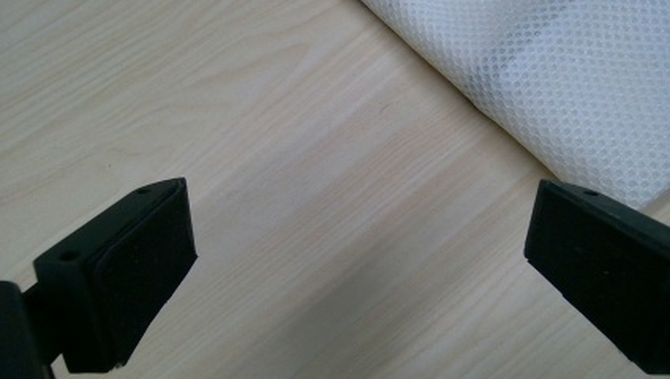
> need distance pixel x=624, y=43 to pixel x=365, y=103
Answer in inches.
5.1in.
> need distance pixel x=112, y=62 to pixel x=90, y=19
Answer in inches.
1.4in.
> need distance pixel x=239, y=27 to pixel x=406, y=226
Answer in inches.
6.0in.
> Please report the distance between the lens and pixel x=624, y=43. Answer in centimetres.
16.5cm.
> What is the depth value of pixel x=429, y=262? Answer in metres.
0.165m.
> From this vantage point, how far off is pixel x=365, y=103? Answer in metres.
0.189m.
